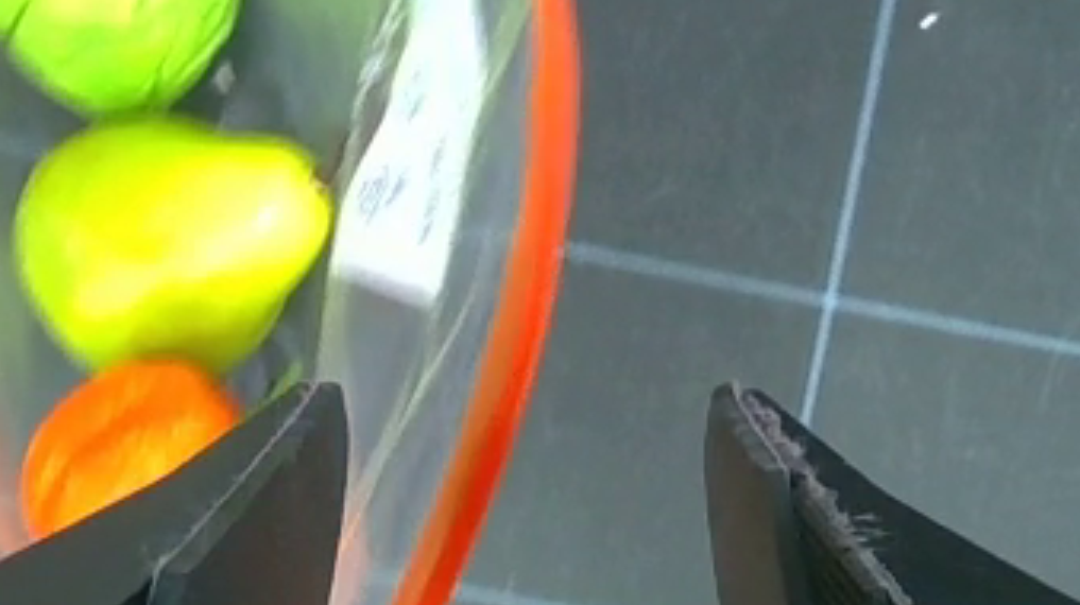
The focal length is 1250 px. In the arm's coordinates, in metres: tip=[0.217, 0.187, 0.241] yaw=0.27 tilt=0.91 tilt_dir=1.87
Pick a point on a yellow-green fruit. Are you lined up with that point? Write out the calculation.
Yellow-green fruit: at (167, 230)
Going straight down, the gripper lands at: (566, 353)
Error right in the image ≈ -0.096 m
Error up in the image ≈ 0.032 m
Image right, in the arm's axes = (cos(yaw), sin(yaw)) = (cos(0.27), sin(0.27)) = (0.964, 0.267)
Image up, in the arm's axes = (-sin(yaw), cos(yaw)) = (-0.267, 0.964)
Move = error right × image right + error up × image up = -0.096 × (0.964, 0.267) + 0.032 × (-0.267, 0.964) = (-0.101, 0.005) m
Goal = tip + move = (0.217, 0.187) + (-0.101, 0.005) = (0.116, 0.192) m
Distance to move = √((-0.101)² + 0.005²) = 0.101 m
Lined up (within 0.02 m)? 0.101 ≥ 0.02, so no
